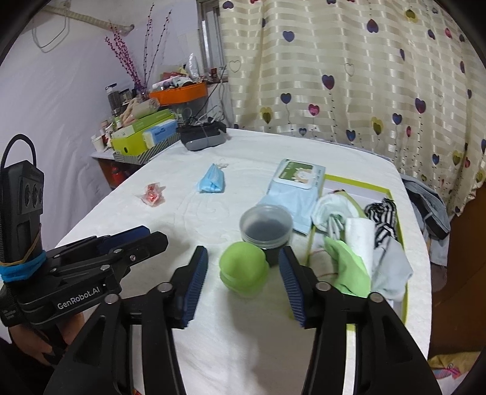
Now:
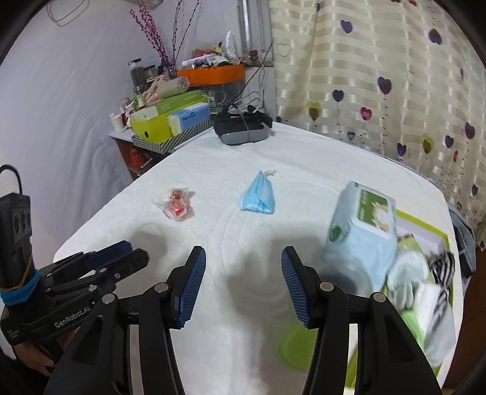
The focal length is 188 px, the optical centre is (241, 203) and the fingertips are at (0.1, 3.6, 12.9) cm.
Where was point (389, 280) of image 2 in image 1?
[314, 220]
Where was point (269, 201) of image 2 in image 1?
[219, 182]
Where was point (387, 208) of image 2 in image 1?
[311, 170]
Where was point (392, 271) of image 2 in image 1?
[314, 211]
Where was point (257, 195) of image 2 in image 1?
[209, 180]
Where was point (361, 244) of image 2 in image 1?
[282, 195]
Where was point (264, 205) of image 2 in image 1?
[216, 186]
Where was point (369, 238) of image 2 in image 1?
[289, 189]
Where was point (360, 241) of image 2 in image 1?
[281, 192]
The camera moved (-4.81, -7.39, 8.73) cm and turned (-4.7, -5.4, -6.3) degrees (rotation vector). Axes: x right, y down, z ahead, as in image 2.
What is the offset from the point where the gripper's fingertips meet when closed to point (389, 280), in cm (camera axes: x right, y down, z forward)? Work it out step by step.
In image 1: (314, 220)
Lens distortion: too large to triangulate
Estimated depth ≈ 15.3 cm
Right of the camera ≈ 17.2 cm
Down from the camera ≈ 8.9 cm
From the fingertips = (right, down, depth) − fingertips = (17.2, 8.9, 15.3) − (0.1, 3.6, 12.9) = (17.1, 5.3, 2.4) cm
Would closing now pinch that exact spot? no
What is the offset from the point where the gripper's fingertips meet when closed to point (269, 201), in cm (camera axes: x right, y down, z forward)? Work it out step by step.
In image 1: (219, 182)
Lens distortion: small
With the camera's turn undone = (219, 182) rotated by (4.7, 5.4, 6.3) degrees = (240, 165)
Parallax in y = 165 − 201 = -36 px
Pixels from centre = 165 − 203 = -38 px
Depth = (focal length × move down − pixels from centre × move ahead) ÷ parallax = (188 × (-7.39) − (-38) × 8.73) ÷ (-36) = (-1389.32 − (-331.74)) ÷ (-36) = -1057.58 ÷ (-36) = 29.4 cm
Right of the camera = (x − centre x) × depth ÷ focal length = (269 − 241) × 29.4 ÷ 188 = 4.4 cm
Down from the camera = (y − centre y) × depth ÷ focal length = (201 − 203) × 29.4 ÷ 188 = -0.3 cm
From the fingertips = (right, down, depth) − fingertips = (4.4, -0.3, 29.4) − (0.1, 3.6, 12.9) = (4.3, -3.9, 16.5) cm
Would closing now pinch that exact spot? no
